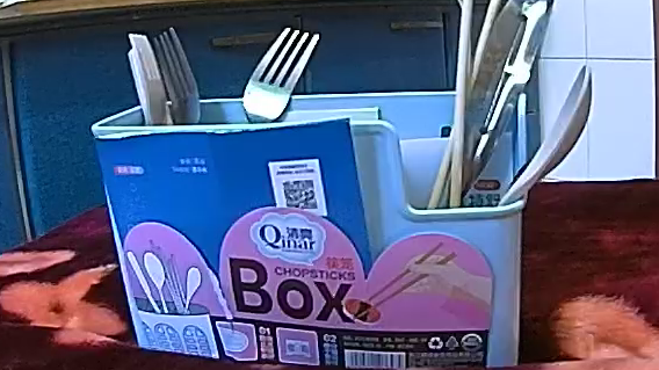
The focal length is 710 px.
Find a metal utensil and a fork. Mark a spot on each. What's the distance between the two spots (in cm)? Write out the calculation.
Metal utensil: at (574, 110), depth ≈ 27.5 cm
Fork: at (272, 85), depth ≈ 33.8 cm
Offset across the image ≈ 13.4 cm
Depth offset = 33.8 − 27.5 = 6.3 cm
Total distance = √(offset across the image² + depth offset²) = √(13.4² + 6.3²) = 14.8 cm
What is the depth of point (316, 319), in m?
0.295
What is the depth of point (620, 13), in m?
1.529
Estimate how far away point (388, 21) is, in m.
1.208
